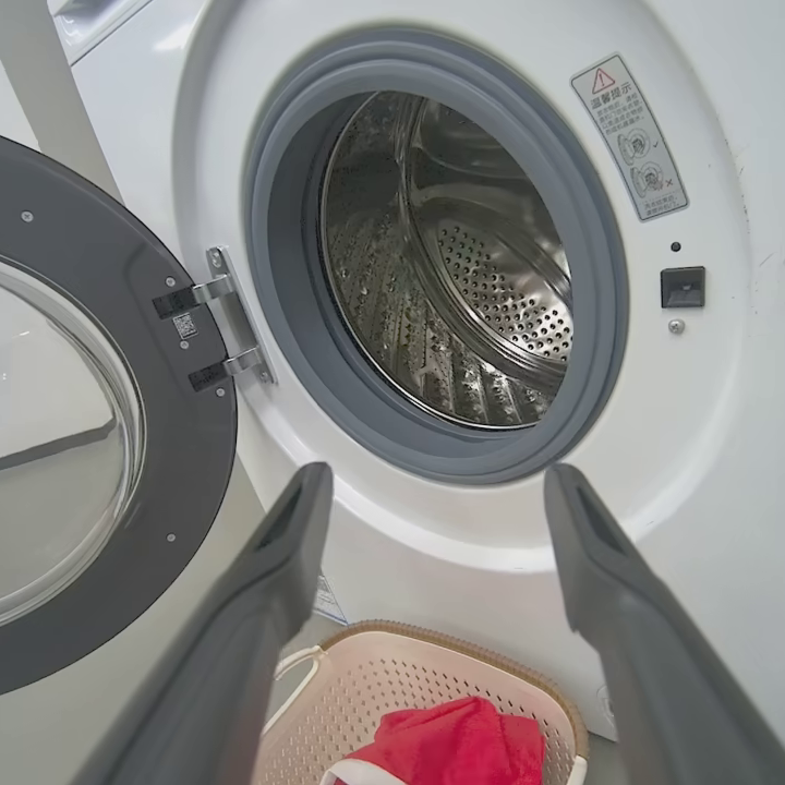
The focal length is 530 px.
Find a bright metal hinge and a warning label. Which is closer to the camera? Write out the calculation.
Bright metal hinge: pixel (216, 290), depth ≈ 50.2 cm
Warning label: pixel (603, 85), depth ≈ 26.7 cm
Depths: 26.7 < 50.2
Answer: warning label
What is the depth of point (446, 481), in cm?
47.5
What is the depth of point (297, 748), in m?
0.51
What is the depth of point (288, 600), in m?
0.08
